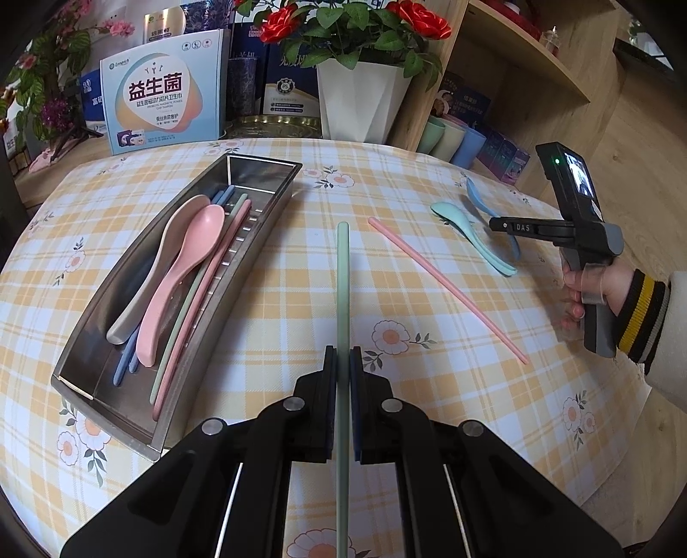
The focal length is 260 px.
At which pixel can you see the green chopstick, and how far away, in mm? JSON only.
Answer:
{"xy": [342, 274], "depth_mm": 156}

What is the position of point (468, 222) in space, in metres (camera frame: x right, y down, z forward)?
(0.165, -0.082, 0.310)

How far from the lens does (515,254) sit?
31.1 centimetres

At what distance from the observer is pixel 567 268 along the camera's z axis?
20.4cm

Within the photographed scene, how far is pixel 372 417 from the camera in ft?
0.246

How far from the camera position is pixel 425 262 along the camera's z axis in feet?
0.847

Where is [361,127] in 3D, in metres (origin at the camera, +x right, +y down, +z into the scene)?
(0.035, -0.273, 0.399)

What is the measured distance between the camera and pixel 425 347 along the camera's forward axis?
0.655 feet

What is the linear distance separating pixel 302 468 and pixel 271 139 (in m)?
0.453

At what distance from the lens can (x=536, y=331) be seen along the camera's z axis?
0.777ft

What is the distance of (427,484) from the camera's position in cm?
4.6

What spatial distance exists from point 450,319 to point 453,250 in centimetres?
10.4

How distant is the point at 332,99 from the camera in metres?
0.363

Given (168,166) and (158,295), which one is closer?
(158,295)

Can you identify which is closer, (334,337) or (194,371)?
(194,371)

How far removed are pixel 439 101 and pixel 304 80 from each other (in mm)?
342

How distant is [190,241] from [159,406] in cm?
13.6

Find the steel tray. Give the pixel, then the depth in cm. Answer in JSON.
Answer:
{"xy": [257, 168], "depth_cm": 26.8}

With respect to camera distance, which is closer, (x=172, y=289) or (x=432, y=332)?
(x=172, y=289)
